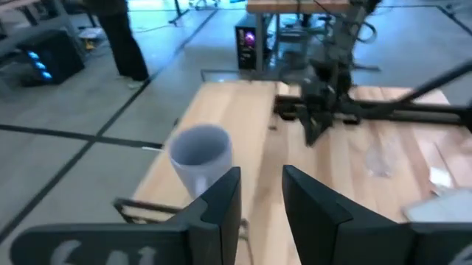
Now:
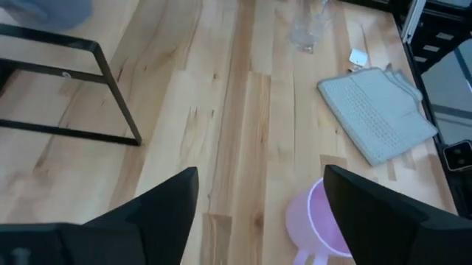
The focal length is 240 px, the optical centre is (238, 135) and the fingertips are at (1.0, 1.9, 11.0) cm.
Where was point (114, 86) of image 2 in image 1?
[248, 239]
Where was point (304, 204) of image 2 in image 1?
out of view
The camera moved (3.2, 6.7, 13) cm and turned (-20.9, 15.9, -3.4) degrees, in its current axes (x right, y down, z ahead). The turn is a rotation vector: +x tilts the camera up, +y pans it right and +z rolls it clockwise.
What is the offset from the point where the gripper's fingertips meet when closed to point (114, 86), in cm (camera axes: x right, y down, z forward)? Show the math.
Match in image 1: (248, 239)
Lens distortion: small
With the camera's turn undone = (248, 239) rotated by (20.9, -15.9, 3.4) degrees = (178, 145)
Disparity in x = 178 − 114 = 64 px
Pixels from centre = 178 − 238 = -60 px
Depth = (focal length × move right − pixels from centre × move ahead) ÷ disparity = (240 × 3.2 − (-60) × 13) ÷ 64 = (768 − (-780)) ÷ 64 = 1548 ÷ 64 = 24.2 cm
Right of the camera = (x − centre x) × depth ÷ focal length = (114 − 238) × 24.2 ÷ 240 = -12.5 cm
Down from the camera = (y − centre y) × depth ÷ focal length = (86 − 135) × 24.2 ÷ 240 = -4.9 cm
From the fingertips = (right, down, depth) − fingertips = (-12.5, -4.9, 24.2) − (1.0, 1.9, 11.0) = (-13.5, -6.8, 13.2) cm
Would the fingertips close on that exact spot? no
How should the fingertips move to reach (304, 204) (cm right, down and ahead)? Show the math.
Match in image 1: out of view, so can't triangulate
Estimated depth ≈ 26.5 cm
Right of the camera = (x − centre x) × depth ÷ focal length = (304 − 238) × 26.5 ÷ 240 = 7.3 cm
Down from the camera = (y − centre y) × depth ÷ focal length = (204 − 135) × 26.5 ÷ 240 = 7.6 cm
From the fingertips = (right, down, depth) − fingertips = (7.3, 7.6, 26.5) − (1.0, 1.9, 11.0) = (6.3, 5.7, 15.5) cm
Would the fingertips close on that exact spot? no
